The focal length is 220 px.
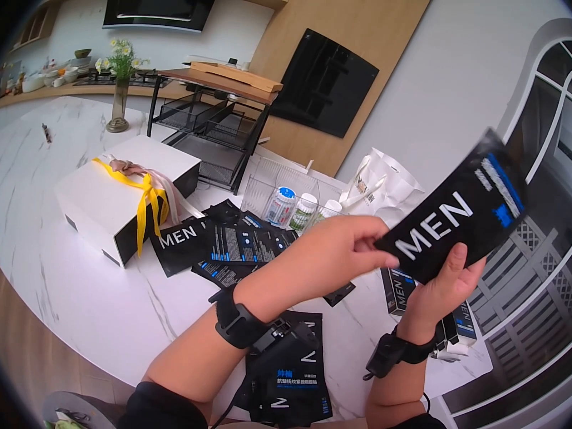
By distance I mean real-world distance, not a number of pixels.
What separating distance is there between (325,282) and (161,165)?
0.400 meters

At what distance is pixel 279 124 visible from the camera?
1.361 metres

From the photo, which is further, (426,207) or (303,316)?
(303,316)

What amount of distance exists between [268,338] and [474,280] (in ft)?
0.703

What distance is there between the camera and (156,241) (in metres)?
0.363

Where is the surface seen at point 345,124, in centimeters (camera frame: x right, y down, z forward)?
(44.4, -69.1, 154.2)

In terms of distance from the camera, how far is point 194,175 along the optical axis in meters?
0.493

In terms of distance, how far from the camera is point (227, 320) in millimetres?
162

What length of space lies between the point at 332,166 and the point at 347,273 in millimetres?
1627

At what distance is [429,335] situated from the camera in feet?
0.629

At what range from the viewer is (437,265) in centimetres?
17.7

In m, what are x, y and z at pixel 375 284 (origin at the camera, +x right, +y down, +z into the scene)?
(0.229, 0.181, 0.513)

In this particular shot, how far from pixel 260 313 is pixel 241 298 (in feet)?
0.063

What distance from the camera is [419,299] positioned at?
0.194m

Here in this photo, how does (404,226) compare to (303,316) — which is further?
(303,316)

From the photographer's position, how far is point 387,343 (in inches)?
7.71

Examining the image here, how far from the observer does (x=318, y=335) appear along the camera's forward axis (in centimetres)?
34.0

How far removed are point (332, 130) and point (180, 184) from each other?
4.912 feet

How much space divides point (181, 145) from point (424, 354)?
2.719 feet

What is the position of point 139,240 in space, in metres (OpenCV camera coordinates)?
(-0.241, 0.042, 0.302)
